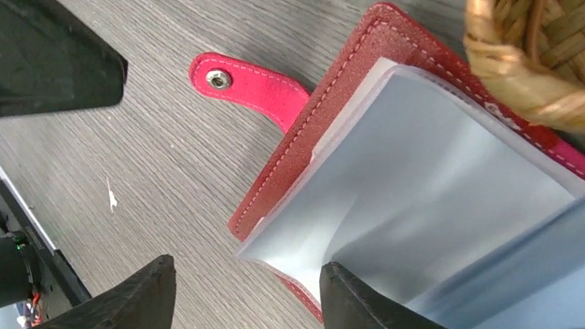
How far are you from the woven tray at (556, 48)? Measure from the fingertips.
Around 111mm
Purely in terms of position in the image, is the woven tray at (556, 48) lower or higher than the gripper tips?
Higher
